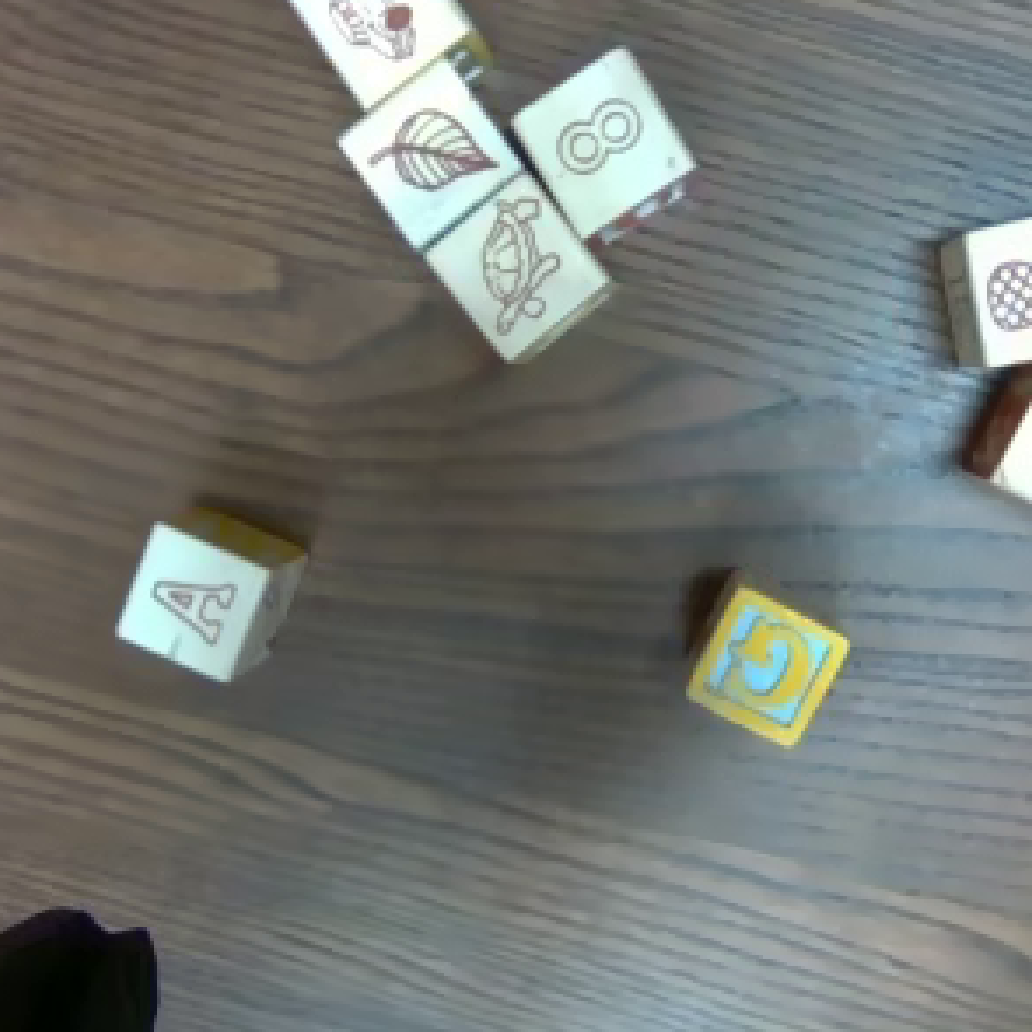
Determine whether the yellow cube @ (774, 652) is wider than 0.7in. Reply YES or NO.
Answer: YES
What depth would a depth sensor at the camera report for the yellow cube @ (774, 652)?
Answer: 10.4in
